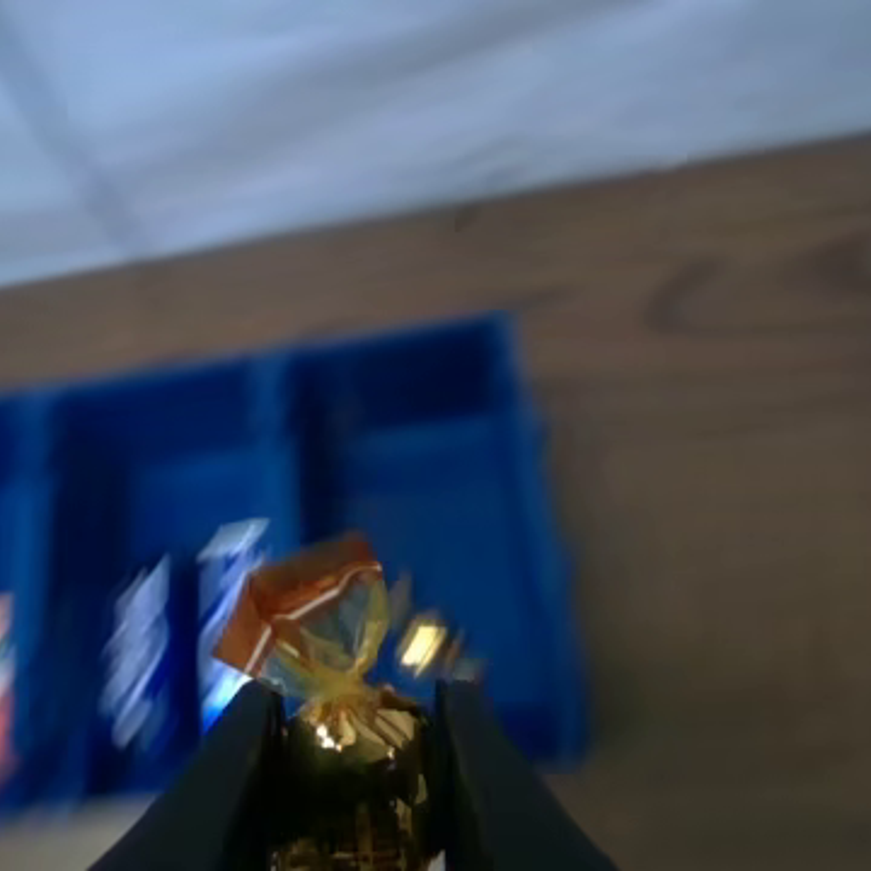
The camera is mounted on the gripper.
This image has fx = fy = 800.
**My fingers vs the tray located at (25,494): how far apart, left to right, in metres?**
Left 0.143 meters

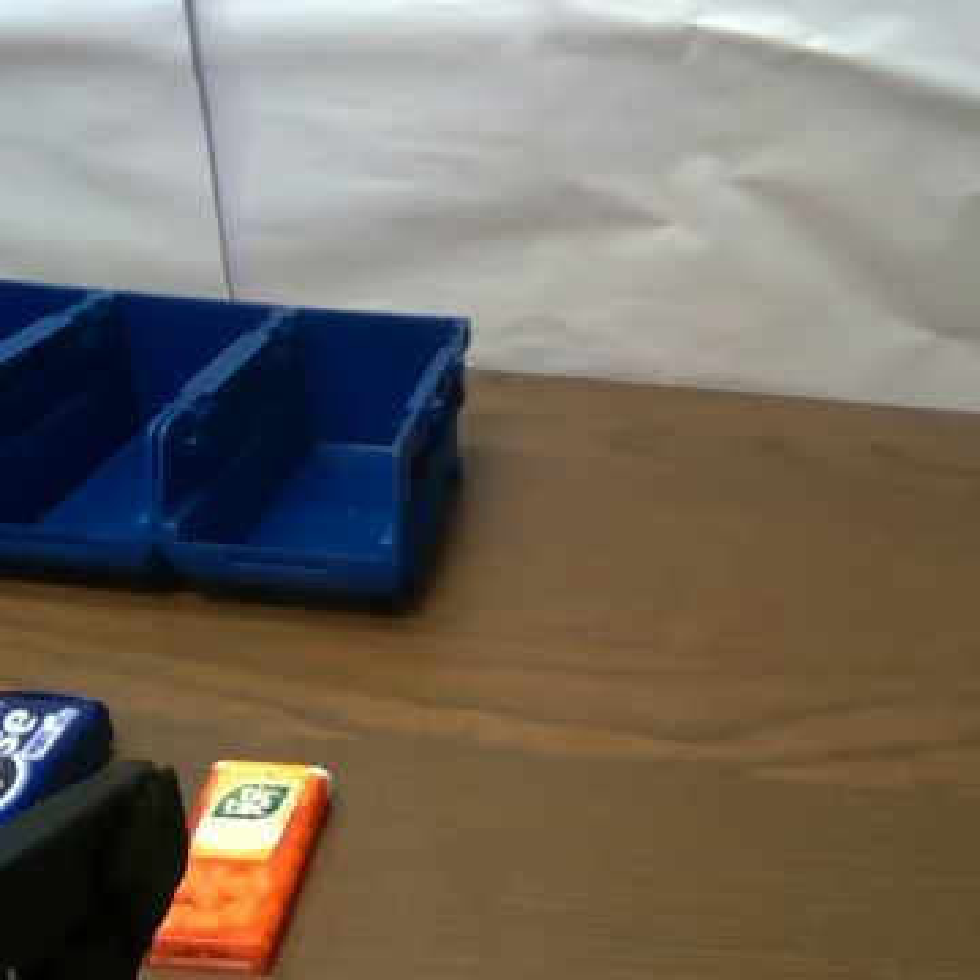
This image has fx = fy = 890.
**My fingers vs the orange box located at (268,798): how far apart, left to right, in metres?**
Left 0.106 meters

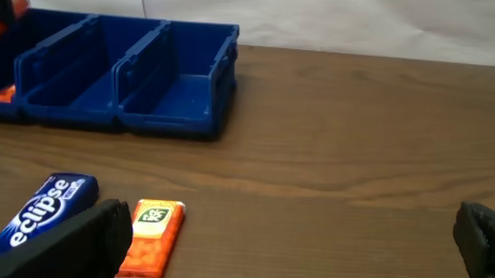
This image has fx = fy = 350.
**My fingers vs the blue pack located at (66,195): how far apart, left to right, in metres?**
Left 0.182 meters

